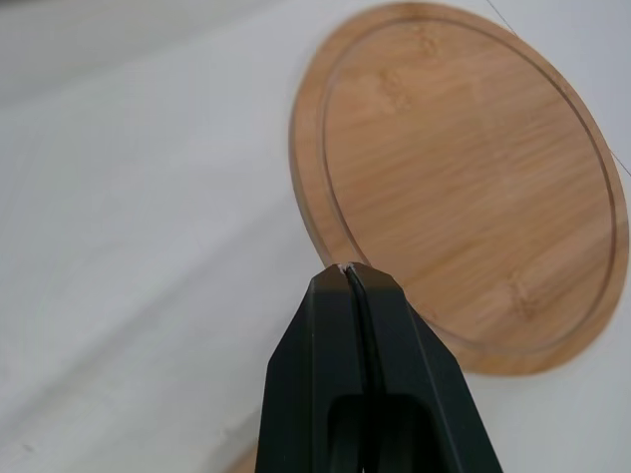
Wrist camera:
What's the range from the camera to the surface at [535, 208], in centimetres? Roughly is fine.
~21 centimetres
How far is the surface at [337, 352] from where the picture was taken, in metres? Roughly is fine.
~0.06 metres
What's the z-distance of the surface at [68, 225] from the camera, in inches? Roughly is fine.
~6 inches
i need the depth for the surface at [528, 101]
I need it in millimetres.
~231 millimetres
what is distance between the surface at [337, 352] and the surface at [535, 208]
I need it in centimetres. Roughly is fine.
~19 centimetres
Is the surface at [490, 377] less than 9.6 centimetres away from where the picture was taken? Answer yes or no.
no
